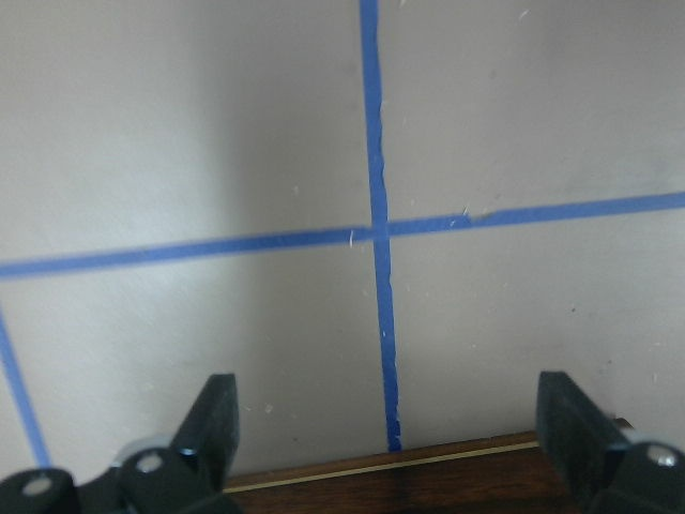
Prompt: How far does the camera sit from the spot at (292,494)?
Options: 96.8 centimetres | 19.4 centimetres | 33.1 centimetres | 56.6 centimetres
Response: 33.1 centimetres

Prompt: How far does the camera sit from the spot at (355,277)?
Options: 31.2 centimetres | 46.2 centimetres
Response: 31.2 centimetres

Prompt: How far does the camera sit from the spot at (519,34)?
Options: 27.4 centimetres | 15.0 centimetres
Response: 27.4 centimetres

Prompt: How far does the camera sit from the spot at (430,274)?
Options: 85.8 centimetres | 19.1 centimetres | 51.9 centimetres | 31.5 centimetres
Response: 31.5 centimetres

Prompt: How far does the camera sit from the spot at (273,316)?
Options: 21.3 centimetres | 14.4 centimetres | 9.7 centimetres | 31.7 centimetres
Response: 31.7 centimetres

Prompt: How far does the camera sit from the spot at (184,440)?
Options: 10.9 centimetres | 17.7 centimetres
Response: 10.9 centimetres

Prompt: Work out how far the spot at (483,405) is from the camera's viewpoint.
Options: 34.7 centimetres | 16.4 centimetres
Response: 34.7 centimetres

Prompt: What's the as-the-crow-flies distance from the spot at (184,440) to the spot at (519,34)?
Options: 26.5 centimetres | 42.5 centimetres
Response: 26.5 centimetres

